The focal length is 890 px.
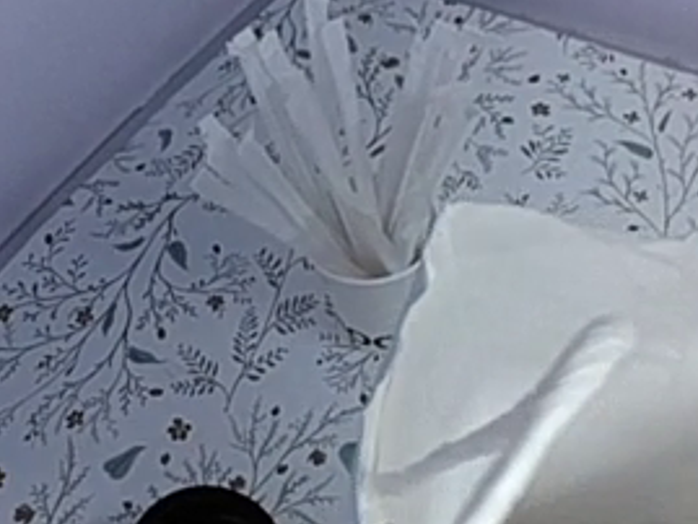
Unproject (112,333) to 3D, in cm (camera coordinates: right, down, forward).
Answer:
(-17.9, 5.7, 66.1)

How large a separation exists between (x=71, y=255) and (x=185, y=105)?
185 millimetres

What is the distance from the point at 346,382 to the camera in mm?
614

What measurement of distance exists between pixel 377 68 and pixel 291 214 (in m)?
0.339

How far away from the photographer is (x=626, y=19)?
0.806 meters

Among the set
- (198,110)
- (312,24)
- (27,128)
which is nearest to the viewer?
(312,24)

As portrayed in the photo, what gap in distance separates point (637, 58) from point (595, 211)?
189 mm

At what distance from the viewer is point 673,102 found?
0.724 m

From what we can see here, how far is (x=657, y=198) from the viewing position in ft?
2.195

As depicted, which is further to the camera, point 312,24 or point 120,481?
point 120,481

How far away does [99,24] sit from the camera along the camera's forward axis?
734mm

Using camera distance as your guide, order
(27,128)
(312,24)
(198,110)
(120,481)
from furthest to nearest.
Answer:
(198,110) > (27,128) > (120,481) > (312,24)

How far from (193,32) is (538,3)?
1.145 feet

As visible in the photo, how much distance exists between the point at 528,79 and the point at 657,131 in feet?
0.418

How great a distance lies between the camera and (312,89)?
0.496m

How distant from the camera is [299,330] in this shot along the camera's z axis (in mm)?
643

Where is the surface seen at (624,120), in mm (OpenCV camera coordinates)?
(234, -116, 720)

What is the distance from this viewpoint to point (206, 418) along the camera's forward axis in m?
0.609

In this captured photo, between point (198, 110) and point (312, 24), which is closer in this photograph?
point (312, 24)

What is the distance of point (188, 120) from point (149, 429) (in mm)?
306

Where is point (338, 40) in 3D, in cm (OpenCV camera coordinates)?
(-0.6, -12.9, 50.6)

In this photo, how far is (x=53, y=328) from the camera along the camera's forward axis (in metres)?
0.671
